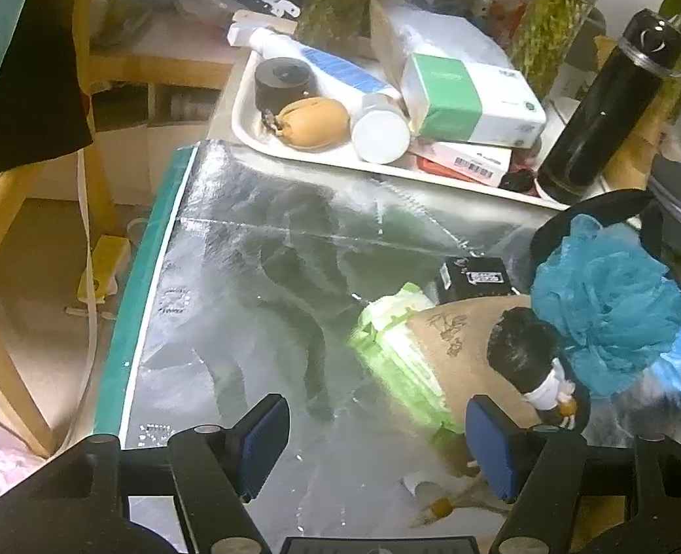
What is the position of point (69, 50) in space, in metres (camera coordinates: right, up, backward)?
(-0.338, 0.279, -0.483)

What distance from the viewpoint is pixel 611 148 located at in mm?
447

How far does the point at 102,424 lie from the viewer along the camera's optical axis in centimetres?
26.2

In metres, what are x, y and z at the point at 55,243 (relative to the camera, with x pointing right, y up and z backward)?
(-0.579, 0.071, -0.861)

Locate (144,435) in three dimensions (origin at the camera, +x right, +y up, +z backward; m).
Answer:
(-0.117, -0.092, -0.260)

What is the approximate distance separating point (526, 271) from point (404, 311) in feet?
0.520

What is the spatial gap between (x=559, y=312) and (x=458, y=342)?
3.34 inches

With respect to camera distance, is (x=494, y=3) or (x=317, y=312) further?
(x=494, y=3)

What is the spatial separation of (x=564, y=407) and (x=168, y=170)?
1.225 feet

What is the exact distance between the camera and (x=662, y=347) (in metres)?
0.288

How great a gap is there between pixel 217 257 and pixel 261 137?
0.142m

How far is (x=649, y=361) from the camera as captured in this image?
0.296 meters

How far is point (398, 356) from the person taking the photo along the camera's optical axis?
314 mm

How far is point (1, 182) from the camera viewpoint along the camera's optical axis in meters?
0.385

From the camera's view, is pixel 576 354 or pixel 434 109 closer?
pixel 576 354

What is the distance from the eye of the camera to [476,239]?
432 millimetres

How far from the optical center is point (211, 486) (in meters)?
0.078

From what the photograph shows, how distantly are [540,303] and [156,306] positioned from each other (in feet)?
0.880

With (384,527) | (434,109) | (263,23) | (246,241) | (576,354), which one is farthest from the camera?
(263,23)

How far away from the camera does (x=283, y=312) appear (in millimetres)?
337

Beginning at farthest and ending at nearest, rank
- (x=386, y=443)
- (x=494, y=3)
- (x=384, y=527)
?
(x=494, y=3) → (x=386, y=443) → (x=384, y=527)

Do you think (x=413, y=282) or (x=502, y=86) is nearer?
(x=413, y=282)

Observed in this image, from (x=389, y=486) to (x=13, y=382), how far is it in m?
0.465
